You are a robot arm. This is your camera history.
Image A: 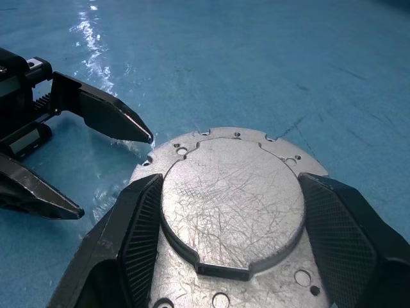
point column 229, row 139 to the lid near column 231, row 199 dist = 35 mm
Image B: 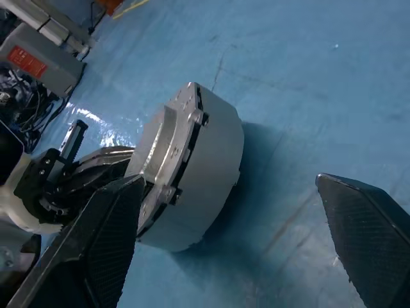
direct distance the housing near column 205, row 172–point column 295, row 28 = 137 mm
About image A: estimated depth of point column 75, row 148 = 164 mm
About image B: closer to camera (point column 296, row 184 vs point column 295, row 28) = Point column 296, row 184
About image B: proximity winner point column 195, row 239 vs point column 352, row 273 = Point column 352, row 273
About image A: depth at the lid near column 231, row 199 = 96 mm
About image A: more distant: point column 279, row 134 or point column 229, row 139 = Point column 279, row 134
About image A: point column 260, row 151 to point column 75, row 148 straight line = 120 mm
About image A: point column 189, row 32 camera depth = 284 mm
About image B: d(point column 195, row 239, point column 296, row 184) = 59 mm
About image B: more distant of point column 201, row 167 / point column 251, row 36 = Point column 251, row 36
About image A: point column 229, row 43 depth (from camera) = 269 mm
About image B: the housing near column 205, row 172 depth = 118 mm
